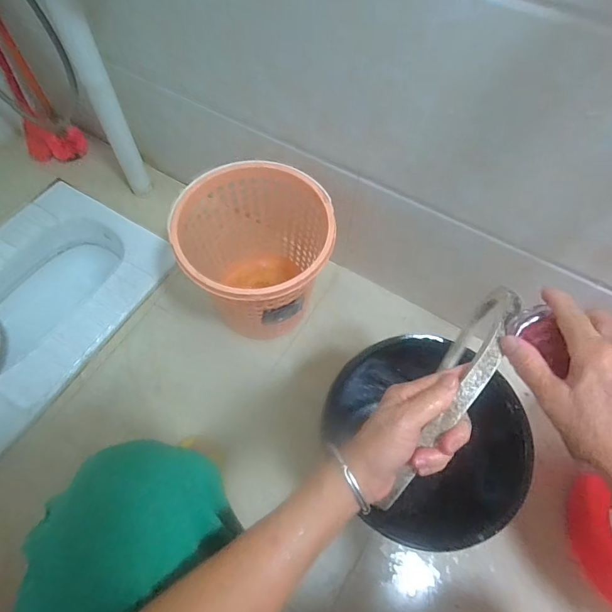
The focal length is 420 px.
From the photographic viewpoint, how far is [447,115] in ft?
1.779

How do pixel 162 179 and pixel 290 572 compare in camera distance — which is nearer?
pixel 290 572

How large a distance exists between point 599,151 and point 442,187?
0.668ft

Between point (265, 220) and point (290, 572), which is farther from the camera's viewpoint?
point (265, 220)

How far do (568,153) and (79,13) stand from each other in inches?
31.29

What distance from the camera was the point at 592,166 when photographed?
0.491 meters

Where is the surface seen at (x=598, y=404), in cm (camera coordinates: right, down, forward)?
(18.9, 6.3, 26.8)

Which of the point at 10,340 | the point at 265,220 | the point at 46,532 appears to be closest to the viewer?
the point at 46,532

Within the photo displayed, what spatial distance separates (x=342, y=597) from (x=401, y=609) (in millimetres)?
96

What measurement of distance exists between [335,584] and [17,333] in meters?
0.922

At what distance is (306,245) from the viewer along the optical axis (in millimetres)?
830

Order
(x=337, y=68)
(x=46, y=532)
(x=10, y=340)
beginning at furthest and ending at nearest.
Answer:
1. (x=10, y=340)
2. (x=337, y=68)
3. (x=46, y=532)

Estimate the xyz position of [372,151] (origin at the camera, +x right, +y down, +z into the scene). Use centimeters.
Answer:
(10.5, -24.2, 65.3)

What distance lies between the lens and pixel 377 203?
0.735m

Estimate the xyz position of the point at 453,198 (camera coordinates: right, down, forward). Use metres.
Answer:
(0.227, -0.166, 0.641)

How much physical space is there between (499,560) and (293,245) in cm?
67.6

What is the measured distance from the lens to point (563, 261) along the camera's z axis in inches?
23.59

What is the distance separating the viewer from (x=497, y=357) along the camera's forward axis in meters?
0.328

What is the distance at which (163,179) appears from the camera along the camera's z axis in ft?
3.432

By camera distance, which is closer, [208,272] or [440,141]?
[440,141]

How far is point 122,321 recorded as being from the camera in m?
0.893

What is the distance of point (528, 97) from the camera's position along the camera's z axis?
47.6 centimetres

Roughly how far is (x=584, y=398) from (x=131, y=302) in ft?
2.802
